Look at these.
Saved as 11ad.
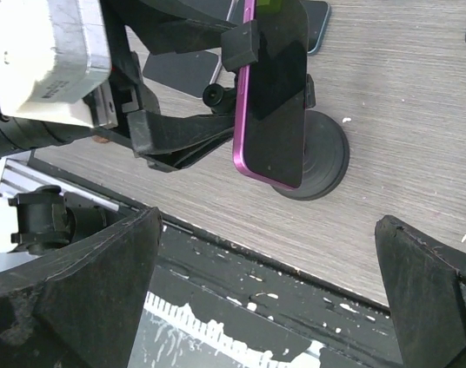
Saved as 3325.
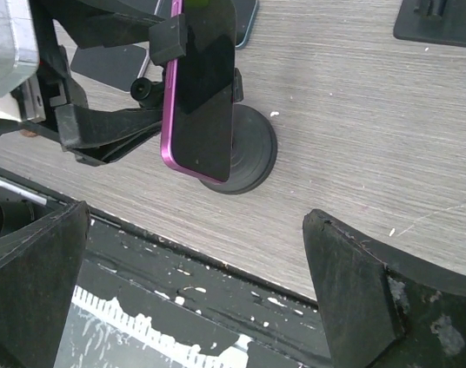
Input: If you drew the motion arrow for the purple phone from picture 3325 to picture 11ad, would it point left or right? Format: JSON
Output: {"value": "right"}
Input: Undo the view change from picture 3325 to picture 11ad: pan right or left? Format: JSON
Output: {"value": "right"}
